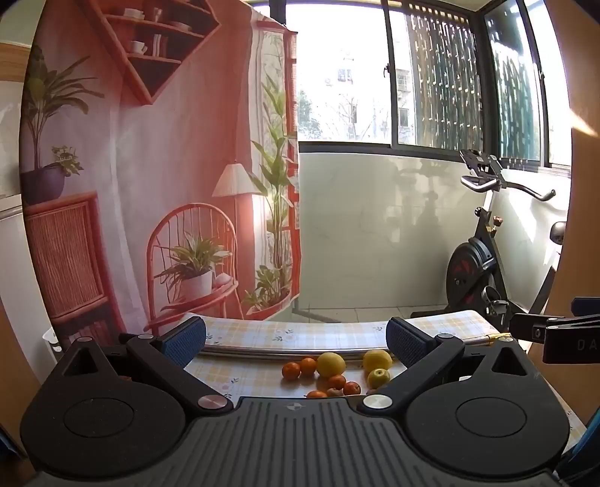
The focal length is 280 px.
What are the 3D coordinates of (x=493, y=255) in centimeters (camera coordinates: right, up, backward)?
(97.0, -0.9, -112.3)

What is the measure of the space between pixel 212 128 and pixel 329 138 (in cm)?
91.9

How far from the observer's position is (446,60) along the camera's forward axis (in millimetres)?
1438

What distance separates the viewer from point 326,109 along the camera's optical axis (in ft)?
5.078

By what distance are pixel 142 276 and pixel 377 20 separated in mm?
2001

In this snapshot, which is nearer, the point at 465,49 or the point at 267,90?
the point at 267,90

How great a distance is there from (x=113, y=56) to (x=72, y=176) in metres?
0.355

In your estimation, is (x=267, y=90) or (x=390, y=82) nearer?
(x=267, y=90)

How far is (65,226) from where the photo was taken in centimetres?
51.1

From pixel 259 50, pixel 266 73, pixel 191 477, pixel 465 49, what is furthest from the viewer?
pixel 465 49

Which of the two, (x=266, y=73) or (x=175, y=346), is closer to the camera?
(x=175, y=346)

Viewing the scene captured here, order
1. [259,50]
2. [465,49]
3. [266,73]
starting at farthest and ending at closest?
[465,49]
[266,73]
[259,50]

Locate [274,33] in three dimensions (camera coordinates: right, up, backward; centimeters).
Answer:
(-9.9, 105.5, -103.9)

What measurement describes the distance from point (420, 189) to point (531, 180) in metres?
0.706

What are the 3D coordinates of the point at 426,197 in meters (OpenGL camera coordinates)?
(0.810, 0.347, -1.579)

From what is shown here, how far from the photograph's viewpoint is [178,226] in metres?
0.843

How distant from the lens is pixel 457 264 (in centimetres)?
145.7

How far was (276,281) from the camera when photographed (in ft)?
4.495

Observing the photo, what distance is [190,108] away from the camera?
2.574 ft

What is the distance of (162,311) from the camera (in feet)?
2.724

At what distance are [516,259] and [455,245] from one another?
0.489m

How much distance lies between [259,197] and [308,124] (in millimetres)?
725

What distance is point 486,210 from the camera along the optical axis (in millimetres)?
1166
